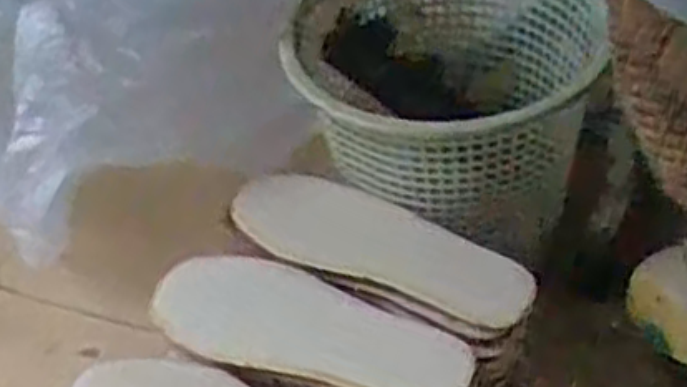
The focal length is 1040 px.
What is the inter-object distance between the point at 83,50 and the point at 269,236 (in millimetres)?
192

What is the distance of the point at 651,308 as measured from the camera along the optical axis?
81.8 centimetres

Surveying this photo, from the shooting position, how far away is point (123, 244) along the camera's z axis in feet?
3.151

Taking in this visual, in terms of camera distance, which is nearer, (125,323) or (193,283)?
(193,283)

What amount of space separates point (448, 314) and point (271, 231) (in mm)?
159

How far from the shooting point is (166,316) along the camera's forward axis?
2.522ft

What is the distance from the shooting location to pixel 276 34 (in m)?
0.799

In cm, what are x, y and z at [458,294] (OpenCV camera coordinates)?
(8.2, 7.2, 73.9)

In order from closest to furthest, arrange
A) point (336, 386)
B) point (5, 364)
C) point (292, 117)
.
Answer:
1. point (336, 386)
2. point (292, 117)
3. point (5, 364)

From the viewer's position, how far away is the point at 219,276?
0.779 meters

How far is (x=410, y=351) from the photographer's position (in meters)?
0.741

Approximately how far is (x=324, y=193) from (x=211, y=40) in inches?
5.69

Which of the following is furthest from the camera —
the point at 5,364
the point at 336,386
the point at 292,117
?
the point at 5,364

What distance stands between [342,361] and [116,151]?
8.73 inches

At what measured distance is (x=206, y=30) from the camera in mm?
786

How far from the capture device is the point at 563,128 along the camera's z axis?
74.7 cm

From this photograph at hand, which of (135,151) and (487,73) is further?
(487,73)

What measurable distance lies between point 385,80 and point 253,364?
26.2cm

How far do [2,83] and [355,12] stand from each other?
283 millimetres

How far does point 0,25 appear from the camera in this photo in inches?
32.53

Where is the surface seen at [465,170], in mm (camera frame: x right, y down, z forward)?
(92, -18, 782)

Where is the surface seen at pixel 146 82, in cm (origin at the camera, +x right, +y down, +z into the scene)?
(-14.5, -8.2, 78.6)

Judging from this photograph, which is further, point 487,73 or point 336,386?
point 487,73
